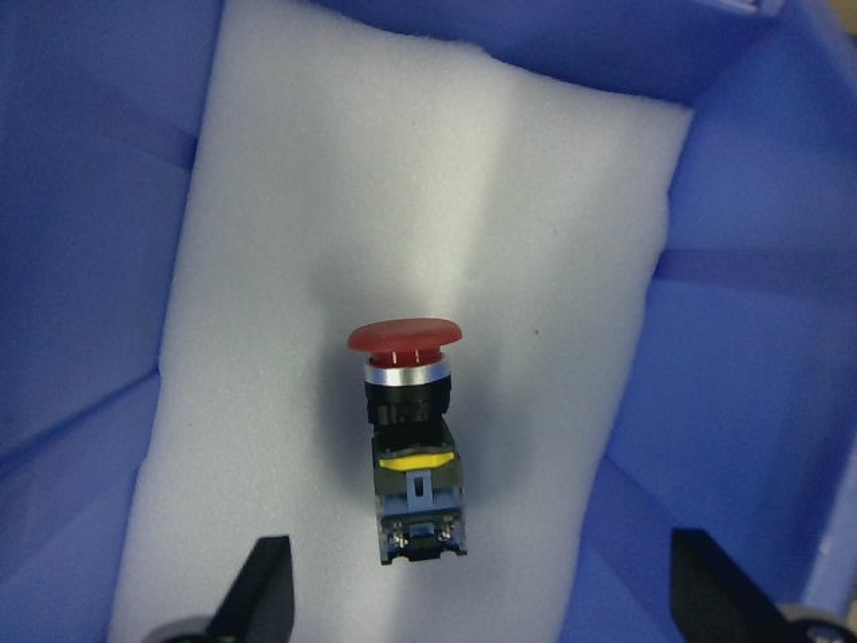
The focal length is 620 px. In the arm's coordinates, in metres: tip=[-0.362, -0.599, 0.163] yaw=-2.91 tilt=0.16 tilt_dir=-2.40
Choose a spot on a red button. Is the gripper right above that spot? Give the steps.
Red button: at (397, 342)
Where the gripper would land: (447, 490)
Offset right in the image ~ -0.016 m
Offset up in the image ~ 0.050 m
Image right, in the arm's axes = (cos(yaw), sin(yaw)) = (cos(-2.91), sin(-2.91)) = (-0.973, -0.230)
Image up, in the arm's axes = (-sin(yaw), cos(yaw)) = (0.230, -0.973)
Move = offset right * image right + offset up * image up = -0.016 * (-0.973, -0.230) + 0.050 * (0.230, -0.973) = (0.027, -0.045) m
Target = tip + move = (-0.362, -0.599) + (0.027, -0.045) = (-0.335, -0.644) m
Distance to move = sqrt(0.027**2 + (-0.045)**2) = 0.052 m
Lined up (within 0.02 m)? 0.052 >= 0.02, so no
